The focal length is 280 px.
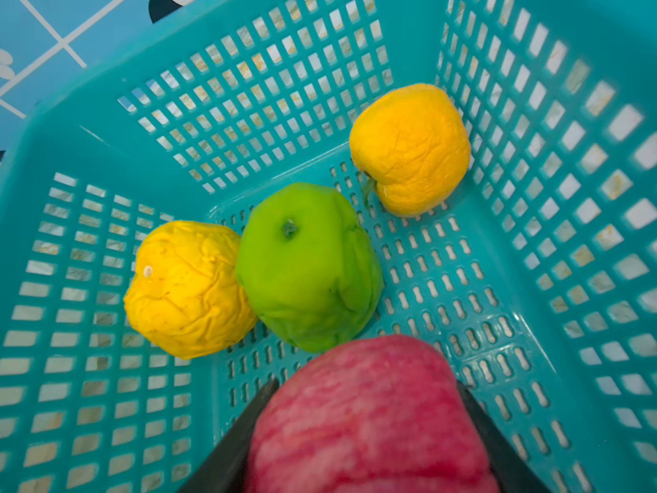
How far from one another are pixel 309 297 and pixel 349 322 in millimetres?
30

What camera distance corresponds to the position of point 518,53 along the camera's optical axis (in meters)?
0.097

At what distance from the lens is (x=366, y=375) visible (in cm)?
6.8

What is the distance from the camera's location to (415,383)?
0.065m

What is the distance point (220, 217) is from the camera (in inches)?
9.25

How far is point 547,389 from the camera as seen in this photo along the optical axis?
11.6cm

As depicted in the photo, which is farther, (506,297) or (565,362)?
(506,297)

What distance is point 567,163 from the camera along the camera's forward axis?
90 millimetres

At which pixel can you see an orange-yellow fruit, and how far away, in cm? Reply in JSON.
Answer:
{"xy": [412, 149], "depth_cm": 12.4}

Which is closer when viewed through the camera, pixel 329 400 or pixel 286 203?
pixel 329 400

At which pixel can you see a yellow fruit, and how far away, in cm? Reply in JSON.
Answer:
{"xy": [188, 290], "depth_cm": 13.5}

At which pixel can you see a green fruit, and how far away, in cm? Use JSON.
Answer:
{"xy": [309, 269], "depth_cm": 10.9}

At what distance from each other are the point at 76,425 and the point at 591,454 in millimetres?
217

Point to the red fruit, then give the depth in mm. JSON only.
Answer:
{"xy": [368, 426], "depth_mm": 59}

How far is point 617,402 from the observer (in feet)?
0.309

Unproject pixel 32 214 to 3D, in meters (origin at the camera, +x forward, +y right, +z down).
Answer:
(0.152, -0.144, -0.015)

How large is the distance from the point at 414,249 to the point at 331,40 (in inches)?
5.13

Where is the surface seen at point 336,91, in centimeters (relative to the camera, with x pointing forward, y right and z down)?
(18.6, 0.7, -10.0)

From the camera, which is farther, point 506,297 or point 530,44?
point 506,297

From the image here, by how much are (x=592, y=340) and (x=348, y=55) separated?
18.9 cm

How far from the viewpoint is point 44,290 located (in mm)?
148
